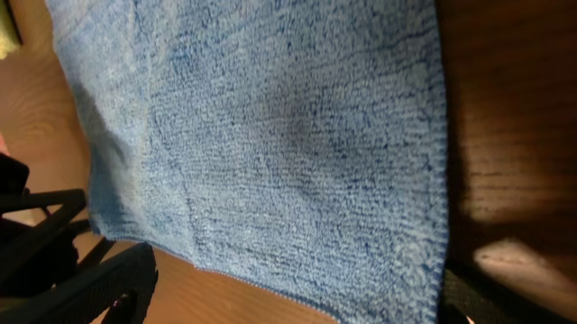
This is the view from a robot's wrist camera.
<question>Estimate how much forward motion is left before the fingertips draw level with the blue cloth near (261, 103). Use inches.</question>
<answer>~1.8in.</answer>
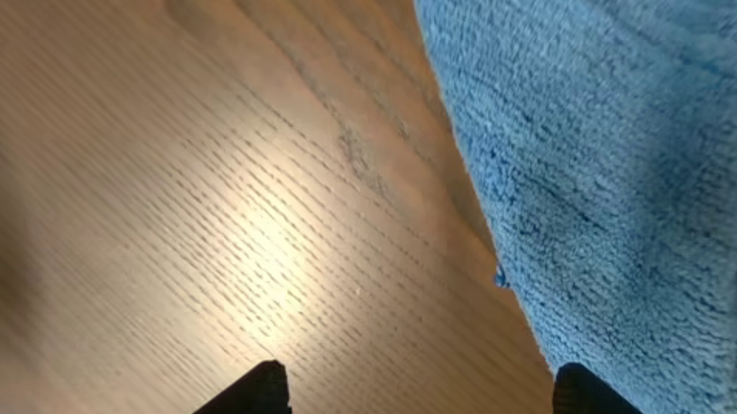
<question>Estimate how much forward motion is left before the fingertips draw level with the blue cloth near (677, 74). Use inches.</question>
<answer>~3.3in.</answer>
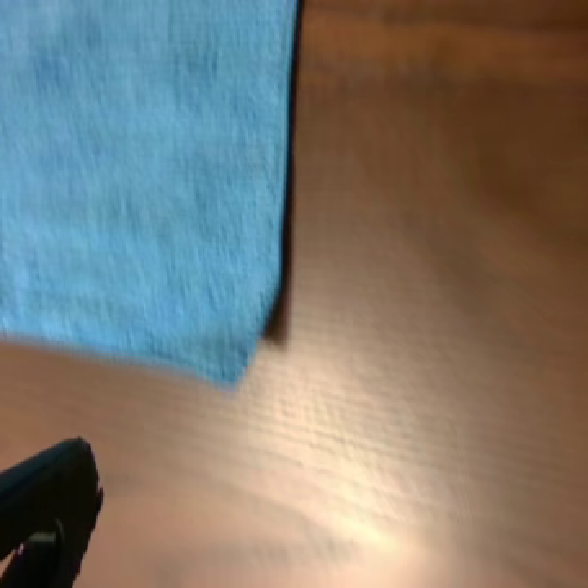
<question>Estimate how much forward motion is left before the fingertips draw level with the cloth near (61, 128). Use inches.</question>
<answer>~6.6in.</answer>
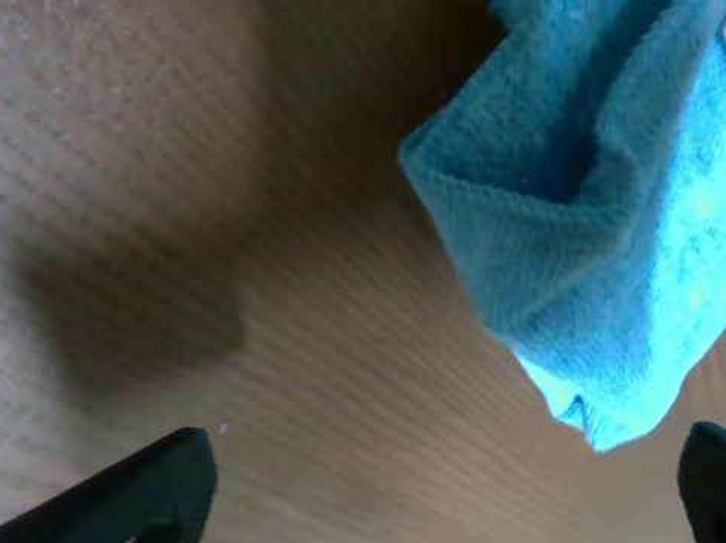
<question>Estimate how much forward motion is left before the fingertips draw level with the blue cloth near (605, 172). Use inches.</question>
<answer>~1.3in.</answer>
